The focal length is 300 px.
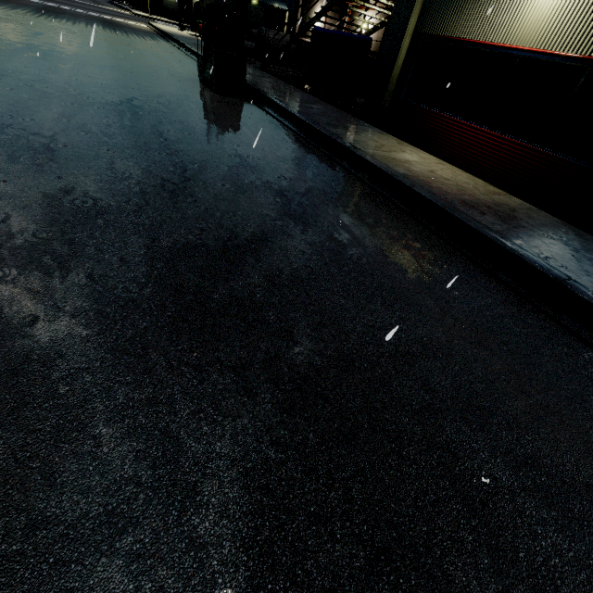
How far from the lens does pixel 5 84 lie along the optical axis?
20.4 ft

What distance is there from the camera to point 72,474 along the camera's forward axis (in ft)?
5.02

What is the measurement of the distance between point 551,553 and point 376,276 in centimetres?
254

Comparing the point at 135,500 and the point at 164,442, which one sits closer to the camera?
the point at 135,500

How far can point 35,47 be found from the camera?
9.88 meters

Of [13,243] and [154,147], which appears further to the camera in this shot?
[154,147]

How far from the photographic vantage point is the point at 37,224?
2.99 meters

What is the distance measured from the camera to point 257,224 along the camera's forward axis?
3869 mm

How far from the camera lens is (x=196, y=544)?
142cm

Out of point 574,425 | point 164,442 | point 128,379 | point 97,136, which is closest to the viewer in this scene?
point 164,442

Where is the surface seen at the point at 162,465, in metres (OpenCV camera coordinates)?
(-0.74, 0.93, 1.64)

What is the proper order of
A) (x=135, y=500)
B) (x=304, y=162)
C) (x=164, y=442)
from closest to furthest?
(x=135, y=500) → (x=164, y=442) → (x=304, y=162)

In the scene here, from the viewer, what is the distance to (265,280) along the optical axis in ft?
9.96

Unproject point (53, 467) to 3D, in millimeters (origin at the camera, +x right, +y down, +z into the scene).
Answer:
(-1260, 886, 1536)

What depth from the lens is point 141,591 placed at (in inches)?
50.2

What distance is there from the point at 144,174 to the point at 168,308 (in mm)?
2845

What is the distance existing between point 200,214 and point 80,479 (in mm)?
3008

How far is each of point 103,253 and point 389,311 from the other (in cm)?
288

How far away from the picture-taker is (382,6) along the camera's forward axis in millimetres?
18422

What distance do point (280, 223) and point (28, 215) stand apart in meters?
2.73

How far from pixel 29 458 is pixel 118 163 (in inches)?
167

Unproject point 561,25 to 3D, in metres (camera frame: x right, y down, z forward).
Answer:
(5.24, -5.35, 5.85)

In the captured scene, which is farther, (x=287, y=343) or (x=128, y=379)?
(x=287, y=343)
